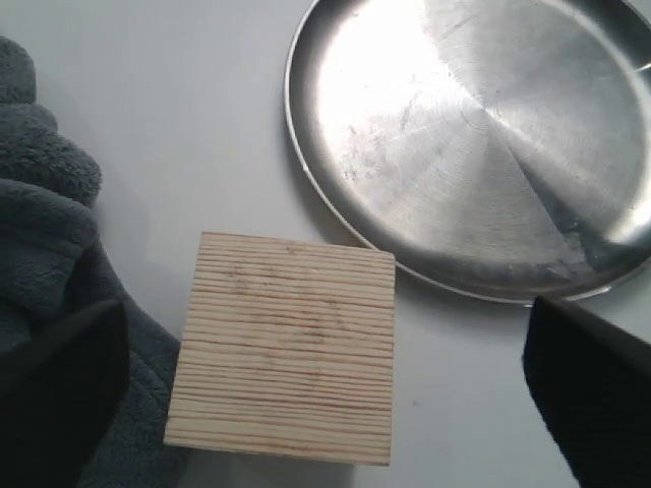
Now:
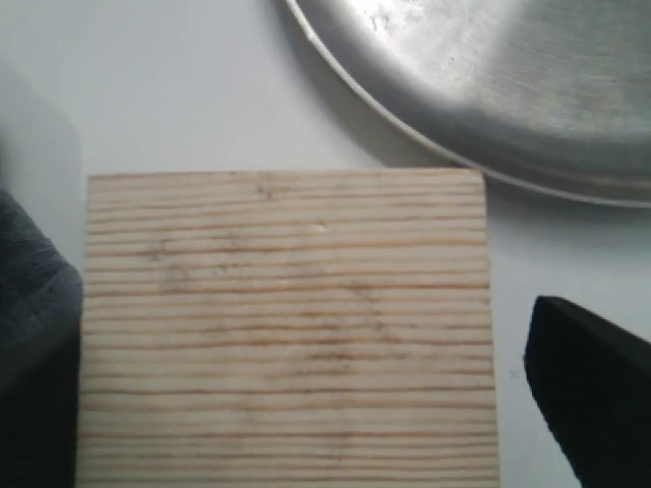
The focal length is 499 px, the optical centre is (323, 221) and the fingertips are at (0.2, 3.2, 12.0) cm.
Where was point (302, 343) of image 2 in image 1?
[300, 326]
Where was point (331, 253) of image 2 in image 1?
[319, 283]
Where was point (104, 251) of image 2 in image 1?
[205, 269]
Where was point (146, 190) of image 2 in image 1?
[231, 242]
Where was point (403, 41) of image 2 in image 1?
[363, 188]
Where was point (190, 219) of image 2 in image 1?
[251, 258]
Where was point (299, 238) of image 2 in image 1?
[304, 274]
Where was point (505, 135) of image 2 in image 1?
[417, 250]
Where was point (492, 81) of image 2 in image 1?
[412, 218]
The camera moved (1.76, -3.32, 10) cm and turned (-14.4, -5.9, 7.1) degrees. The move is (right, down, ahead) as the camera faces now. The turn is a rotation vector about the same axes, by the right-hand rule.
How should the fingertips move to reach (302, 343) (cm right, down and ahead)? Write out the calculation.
Match in image 1: (300, 326)
Lens distortion: small
Without the rotation = (300, 326) rotated by (14.4, 5.9, -7.1) degrees = (357, 198)
Parallax in y = 198 - 343 = -145 px
Pixels from centre = 198 - 221 = -23 px
Depth = (focal length * move down - pixels from centre * move ahead) / parallax = (499 * (-3.32) - (-23) * 10) / (-145) = (-1656.68 - (-230)) / (-145) = -1426.68 / (-145) = 9.8 cm
Right of the camera = (x - centre x) * depth / focal length = (302 - 323) * 9.8 / 499 = -0.4 cm
Down from the camera = (y - centre y) * depth / focal length = (343 - 221) * 9.8 / 499 = 2.4 cm
Offset = (right, down, depth) - fingertips = (-0.4, 2.4, 9.8) - (0.2, 3.2, 12.0) = (-0.6, -0.8, -2.2) cm
Would closing now pinch that exact spot? maybe
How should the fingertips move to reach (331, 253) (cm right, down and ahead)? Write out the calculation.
Match in image 1: (319, 283)
Lens distortion: small
Without the rotation = (319, 283) rotated by (14.4, 5.9, -7.1) degrees = (371, 154)
Parallax in y = 154 - 253 = -99 px
Pixels from centre = 154 - 221 = -67 px
Depth = (focal length * move down - pixels from centre * move ahead) / parallax = (499 * (-3.32) - (-67) * 10) / (-99) = (-1656.68 - (-670)) / (-99) = -986.68 / (-99) = 10.0 cm
Right of the camera = (x - centre x) * depth / focal length = (331 - 323) * 10.0 / 499 = 0.2 cm
Down from the camera = (y - centre y) * depth / focal length = (253 - 221) * 10.0 / 499 = 0.6 cm
Offset = (right, down, depth) - fingertips = (0.2, 0.6, 10.0) - (0.2, 3.2, 12.0) = (0.0, -2.6, -2.0) cm
Would closing now pinch that exact spot? no
